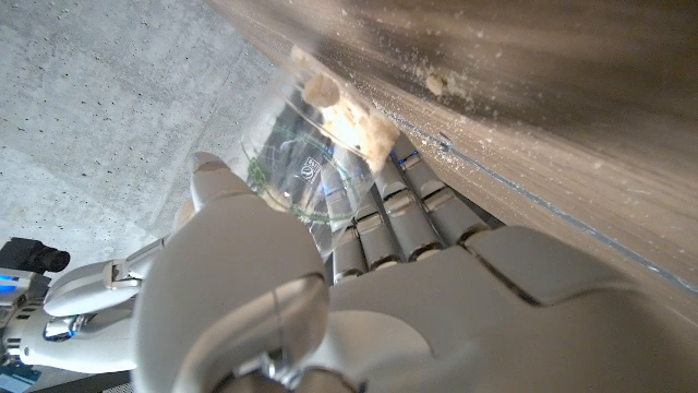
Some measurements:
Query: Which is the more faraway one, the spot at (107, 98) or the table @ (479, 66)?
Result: spot at (107, 98)
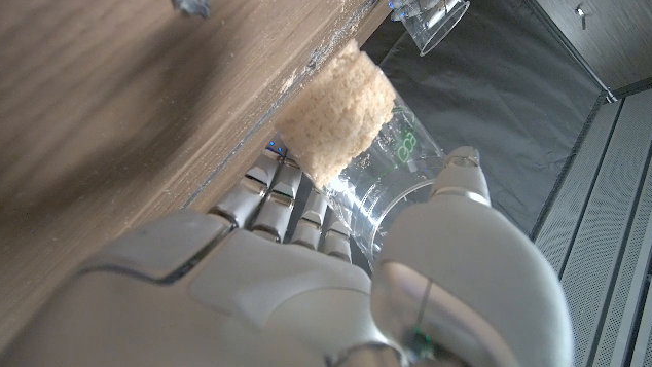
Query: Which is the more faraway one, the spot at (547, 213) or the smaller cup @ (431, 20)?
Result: spot at (547, 213)
